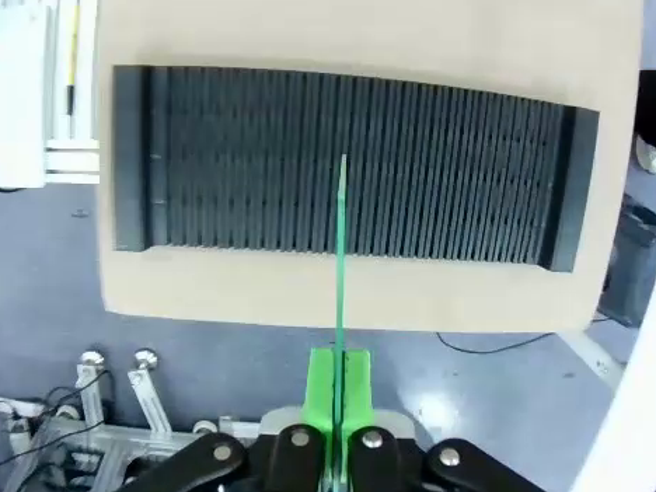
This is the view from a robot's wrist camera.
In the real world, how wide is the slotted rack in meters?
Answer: My estimate is 0.176 m.
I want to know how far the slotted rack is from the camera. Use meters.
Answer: I'd say 0.484 m.
